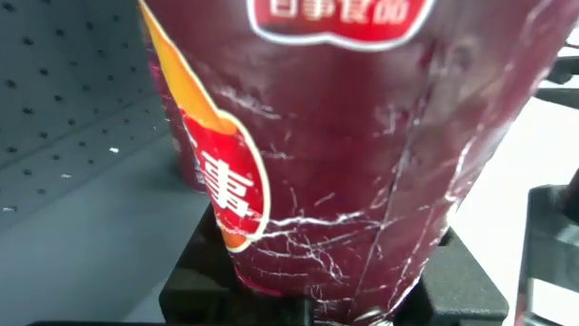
| depth to the spot at pixel (55,95) | 26.5 cm |
| the spot at pixel (566,257) to the spot at pixel (75,188) straight line | 58.4 cm |
| the spot at pixel (566,257) z-depth | 39.4 cm |
